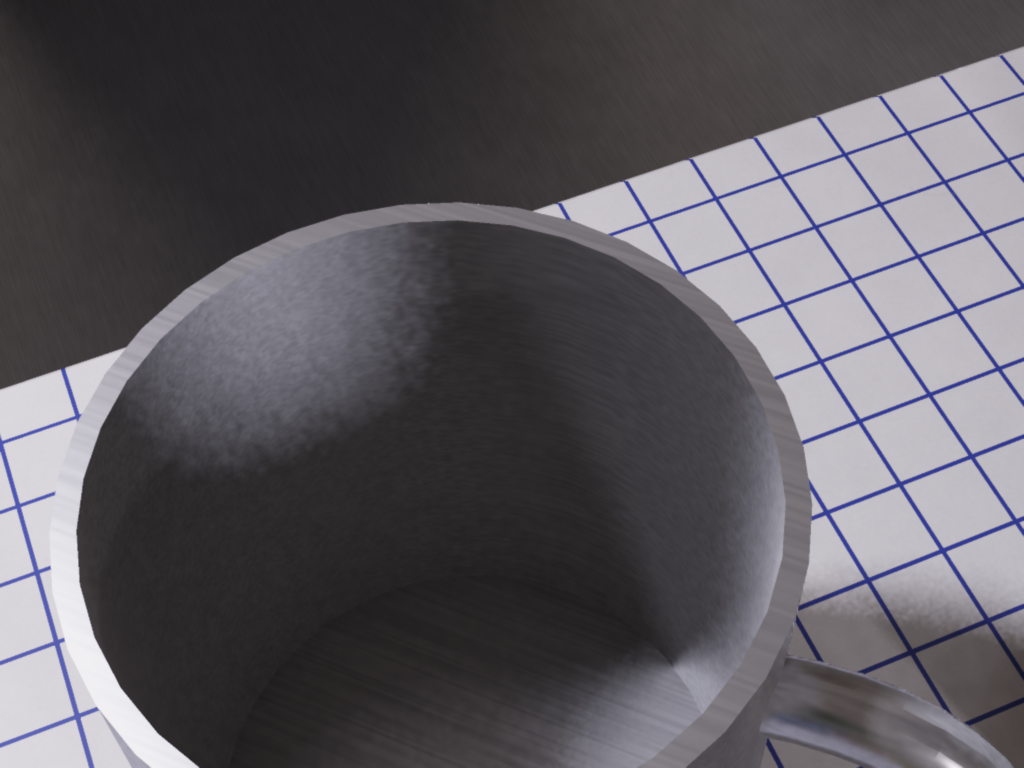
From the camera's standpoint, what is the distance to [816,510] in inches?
11.95

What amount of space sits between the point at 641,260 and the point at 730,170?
146mm

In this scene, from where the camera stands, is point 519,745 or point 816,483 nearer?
point 519,745

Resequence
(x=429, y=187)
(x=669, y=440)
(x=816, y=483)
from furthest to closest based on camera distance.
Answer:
(x=429, y=187)
(x=816, y=483)
(x=669, y=440)

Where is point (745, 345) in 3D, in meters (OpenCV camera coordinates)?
(0.028, -0.005, 0.202)

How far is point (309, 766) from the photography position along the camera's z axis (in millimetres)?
274

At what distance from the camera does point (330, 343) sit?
23.1cm

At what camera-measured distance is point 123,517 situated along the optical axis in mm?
210

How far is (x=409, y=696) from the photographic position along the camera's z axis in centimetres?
28.1

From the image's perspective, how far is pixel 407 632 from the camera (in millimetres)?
288

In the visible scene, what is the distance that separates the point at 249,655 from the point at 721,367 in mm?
104

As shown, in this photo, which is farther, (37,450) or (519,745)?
(37,450)

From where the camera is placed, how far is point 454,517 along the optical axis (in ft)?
0.91

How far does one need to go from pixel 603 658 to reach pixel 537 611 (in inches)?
0.56

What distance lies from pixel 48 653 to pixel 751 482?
0.14 meters

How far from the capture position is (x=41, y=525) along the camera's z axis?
12.07 inches

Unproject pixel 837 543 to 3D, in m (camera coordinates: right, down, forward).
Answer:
(0.058, 0.029, 0.299)

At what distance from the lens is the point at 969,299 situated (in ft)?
1.08

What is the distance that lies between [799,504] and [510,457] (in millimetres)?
78

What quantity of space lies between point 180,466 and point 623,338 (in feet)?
0.20

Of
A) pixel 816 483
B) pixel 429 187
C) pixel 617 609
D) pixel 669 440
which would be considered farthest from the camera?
pixel 429 187

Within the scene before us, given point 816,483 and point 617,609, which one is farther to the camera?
point 816,483

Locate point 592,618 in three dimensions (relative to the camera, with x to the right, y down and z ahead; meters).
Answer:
(0.014, 0.040, 0.288)
